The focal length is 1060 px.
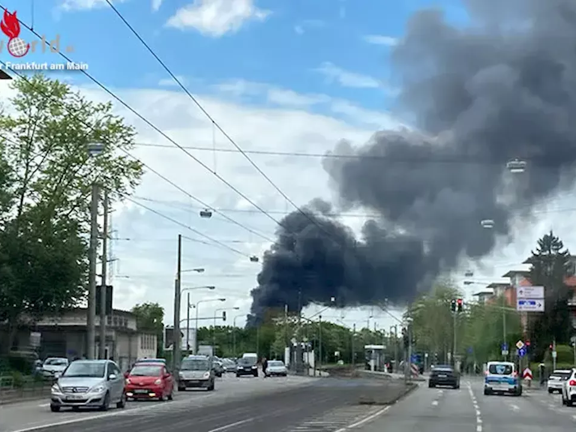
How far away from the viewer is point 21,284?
5295 centimetres

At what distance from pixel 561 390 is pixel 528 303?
17834mm

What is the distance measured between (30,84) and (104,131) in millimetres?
6607

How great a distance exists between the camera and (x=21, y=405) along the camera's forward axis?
40.3 m

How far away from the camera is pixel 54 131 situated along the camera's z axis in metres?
65.8

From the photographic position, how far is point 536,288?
3095 inches

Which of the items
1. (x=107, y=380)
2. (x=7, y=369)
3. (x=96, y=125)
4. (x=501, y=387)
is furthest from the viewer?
(x=96, y=125)

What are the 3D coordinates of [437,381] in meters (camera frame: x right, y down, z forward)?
(9.52, 10.55, 67.56)

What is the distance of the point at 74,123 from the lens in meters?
65.9

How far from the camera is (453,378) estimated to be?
67.7 meters

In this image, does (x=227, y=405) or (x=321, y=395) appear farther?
(x=321, y=395)

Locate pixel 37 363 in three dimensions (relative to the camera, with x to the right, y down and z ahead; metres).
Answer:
(-13.27, 7.84, 56.70)

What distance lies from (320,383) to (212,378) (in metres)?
17.6

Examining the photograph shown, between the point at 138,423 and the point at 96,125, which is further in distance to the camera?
the point at 96,125

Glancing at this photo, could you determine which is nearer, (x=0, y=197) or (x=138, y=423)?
(x=138, y=423)

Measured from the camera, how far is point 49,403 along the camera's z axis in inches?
1643

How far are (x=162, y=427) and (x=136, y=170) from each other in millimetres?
44170

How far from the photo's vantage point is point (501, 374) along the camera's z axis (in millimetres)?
57303

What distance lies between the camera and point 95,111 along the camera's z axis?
227 ft

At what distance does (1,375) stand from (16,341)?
21863 millimetres

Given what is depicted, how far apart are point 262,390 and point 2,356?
13.9 m

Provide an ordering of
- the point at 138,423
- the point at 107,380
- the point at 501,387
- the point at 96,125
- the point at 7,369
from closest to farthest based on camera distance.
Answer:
the point at 138,423 → the point at 107,380 → the point at 7,369 → the point at 501,387 → the point at 96,125

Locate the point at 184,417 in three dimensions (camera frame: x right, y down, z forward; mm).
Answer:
(-3023, 5901, 31151)
